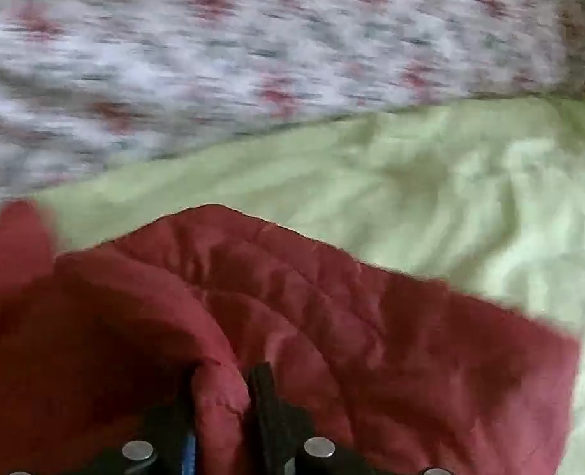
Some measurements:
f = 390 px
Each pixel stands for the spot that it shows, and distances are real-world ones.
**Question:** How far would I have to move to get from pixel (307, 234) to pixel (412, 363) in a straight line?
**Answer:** Around 19.0 cm.

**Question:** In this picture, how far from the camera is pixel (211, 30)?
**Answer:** Roughly 31.3 cm from the viewpoint.

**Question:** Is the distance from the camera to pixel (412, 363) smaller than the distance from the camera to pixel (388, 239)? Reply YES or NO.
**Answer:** YES.

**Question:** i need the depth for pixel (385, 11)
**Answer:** Estimated at 34.2 cm.

